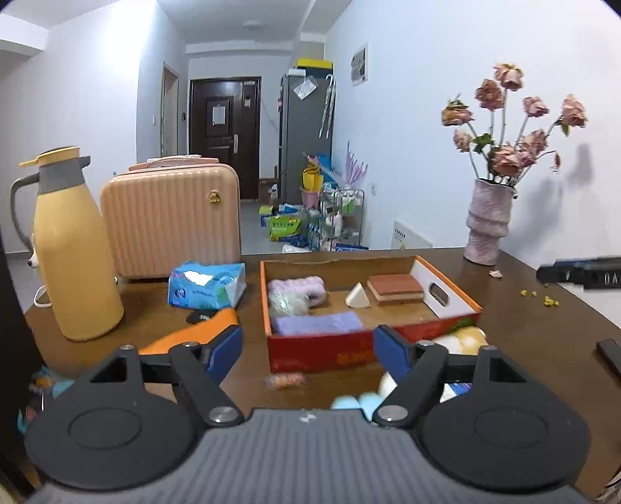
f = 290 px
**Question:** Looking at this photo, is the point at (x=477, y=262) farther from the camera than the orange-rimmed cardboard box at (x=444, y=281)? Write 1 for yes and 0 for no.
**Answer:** 1

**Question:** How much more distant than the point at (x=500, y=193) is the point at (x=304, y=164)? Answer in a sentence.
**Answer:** In this image, the point at (x=304, y=164) is behind the point at (x=500, y=193) by roughly 95.7 inches.

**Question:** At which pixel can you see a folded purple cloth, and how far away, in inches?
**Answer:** (x=316, y=323), 16.7 inches

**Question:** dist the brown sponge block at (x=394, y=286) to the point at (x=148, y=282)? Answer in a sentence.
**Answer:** Between the brown sponge block at (x=394, y=286) and the point at (x=148, y=282), the distance is 20.7 inches.

